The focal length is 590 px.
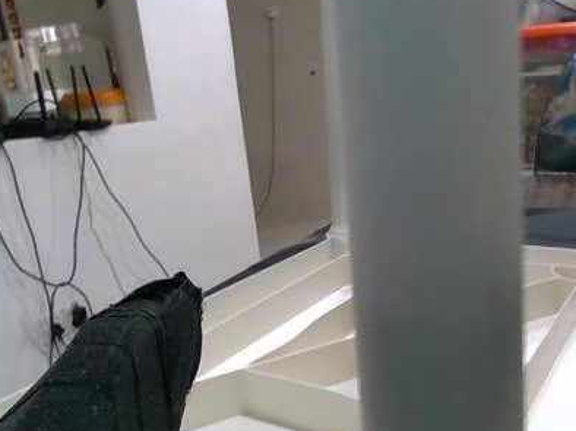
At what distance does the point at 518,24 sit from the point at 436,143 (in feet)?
0.07

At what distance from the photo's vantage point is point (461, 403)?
8.8cm

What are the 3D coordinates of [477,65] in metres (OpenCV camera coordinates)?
(0.026, -0.020, 0.080)

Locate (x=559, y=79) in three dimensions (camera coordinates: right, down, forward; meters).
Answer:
(0.518, -0.260, 1.107)

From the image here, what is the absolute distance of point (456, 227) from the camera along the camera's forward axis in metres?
0.08

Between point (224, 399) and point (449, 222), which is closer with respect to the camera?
point (449, 222)

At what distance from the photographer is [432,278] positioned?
8.5cm

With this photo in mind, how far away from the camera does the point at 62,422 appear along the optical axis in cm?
6.5

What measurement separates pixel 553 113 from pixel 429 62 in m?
1.17

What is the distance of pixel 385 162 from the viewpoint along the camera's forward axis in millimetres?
86

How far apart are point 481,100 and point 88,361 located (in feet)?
0.20

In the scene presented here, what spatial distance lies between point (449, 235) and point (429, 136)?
1.4cm

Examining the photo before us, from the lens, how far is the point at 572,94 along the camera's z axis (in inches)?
43.34

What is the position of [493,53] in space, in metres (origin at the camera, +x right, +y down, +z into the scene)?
(0.028, -0.022, 0.080)

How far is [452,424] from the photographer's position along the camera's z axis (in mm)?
89

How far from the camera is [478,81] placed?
8.0 centimetres

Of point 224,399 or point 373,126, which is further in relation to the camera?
point 224,399

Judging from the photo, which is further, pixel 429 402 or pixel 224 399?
pixel 224 399

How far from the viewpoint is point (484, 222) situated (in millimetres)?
83
